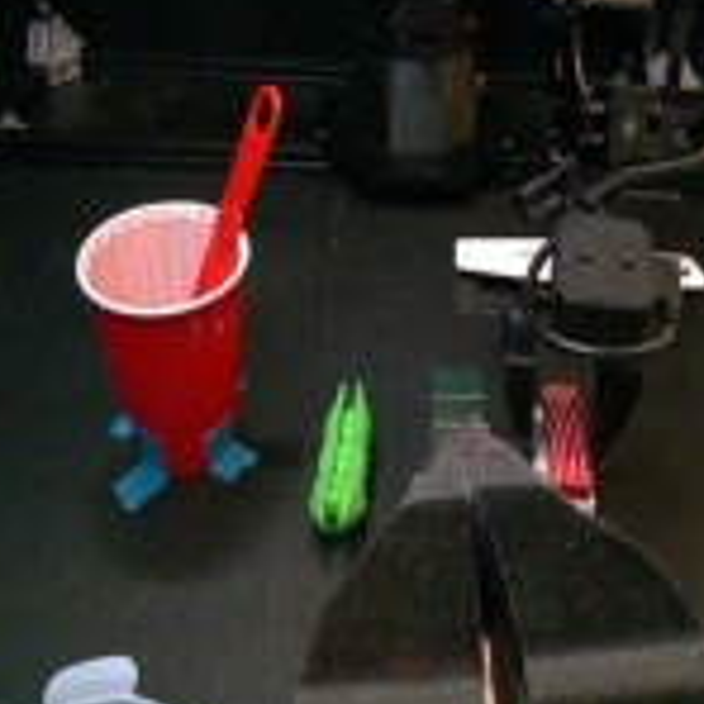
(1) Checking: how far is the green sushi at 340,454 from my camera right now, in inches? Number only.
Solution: 19
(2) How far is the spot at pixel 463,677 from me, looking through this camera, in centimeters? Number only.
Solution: 7
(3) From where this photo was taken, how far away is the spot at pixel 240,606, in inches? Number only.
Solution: 17
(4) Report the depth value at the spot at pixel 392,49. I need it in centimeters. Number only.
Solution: 68
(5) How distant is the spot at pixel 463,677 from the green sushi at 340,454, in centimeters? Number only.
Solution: 40
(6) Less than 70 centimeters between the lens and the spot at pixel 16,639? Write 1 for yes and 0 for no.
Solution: 1
